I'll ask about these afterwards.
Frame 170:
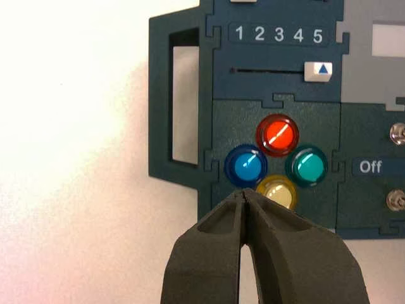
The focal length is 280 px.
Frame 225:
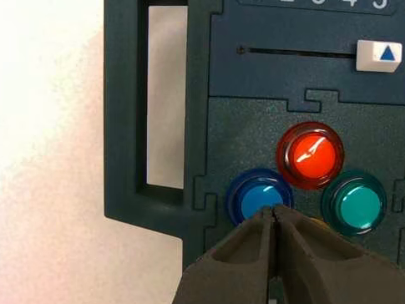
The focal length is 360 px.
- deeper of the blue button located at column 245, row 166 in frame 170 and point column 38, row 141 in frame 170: Point column 38, row 141 in frame 170
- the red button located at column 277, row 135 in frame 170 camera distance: 197 mm
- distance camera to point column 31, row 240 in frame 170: 298 mm
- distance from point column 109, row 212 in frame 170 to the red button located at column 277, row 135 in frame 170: 197 mm
